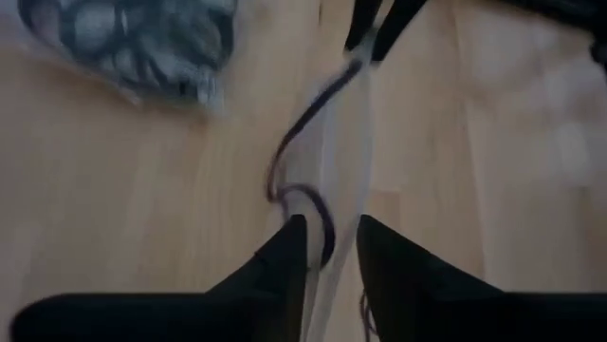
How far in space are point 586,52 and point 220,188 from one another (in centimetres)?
53.3

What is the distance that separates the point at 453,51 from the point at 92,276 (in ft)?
1.326

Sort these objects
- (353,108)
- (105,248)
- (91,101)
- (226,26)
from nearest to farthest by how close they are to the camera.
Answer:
(105,248) < (91,101) < (226,26) < (353,108)

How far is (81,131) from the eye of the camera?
21.7 centimetres

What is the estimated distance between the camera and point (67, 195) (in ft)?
0.664

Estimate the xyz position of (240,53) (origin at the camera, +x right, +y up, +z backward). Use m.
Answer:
(-0.058, 0.108, -0.275)

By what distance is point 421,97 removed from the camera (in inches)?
12.50

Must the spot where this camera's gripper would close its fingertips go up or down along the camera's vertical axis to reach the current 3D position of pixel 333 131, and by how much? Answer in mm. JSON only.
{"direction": "up", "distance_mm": 57}

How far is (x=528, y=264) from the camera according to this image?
11.39 inches

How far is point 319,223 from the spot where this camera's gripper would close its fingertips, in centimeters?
13.5

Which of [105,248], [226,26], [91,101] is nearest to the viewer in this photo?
[105,248]

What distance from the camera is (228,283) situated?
6.1cm

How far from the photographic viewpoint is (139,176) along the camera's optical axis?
0.717 feet

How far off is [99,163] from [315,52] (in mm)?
208

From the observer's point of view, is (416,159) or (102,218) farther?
(416,159)

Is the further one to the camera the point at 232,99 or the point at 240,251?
the point at 232,99

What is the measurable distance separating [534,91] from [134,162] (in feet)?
1.450

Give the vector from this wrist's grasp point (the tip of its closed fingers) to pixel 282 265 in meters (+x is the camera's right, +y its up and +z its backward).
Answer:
(-0.015, -0.001, 0.042)

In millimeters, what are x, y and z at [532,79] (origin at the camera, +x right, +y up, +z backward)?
(283, 117, -378)

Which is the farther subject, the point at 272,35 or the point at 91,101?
the point at 272,35

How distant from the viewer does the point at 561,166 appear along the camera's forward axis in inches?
13.52

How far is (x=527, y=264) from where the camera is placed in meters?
0.289

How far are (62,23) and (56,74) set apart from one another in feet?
0.128

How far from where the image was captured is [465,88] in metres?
0.340

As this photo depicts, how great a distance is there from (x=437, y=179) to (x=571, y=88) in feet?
0.881

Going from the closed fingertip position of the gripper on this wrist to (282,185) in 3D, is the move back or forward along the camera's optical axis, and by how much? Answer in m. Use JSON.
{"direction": "forward", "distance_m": 0.136}

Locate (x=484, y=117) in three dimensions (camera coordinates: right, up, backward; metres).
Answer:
(0.196, 0.062, -0.334)
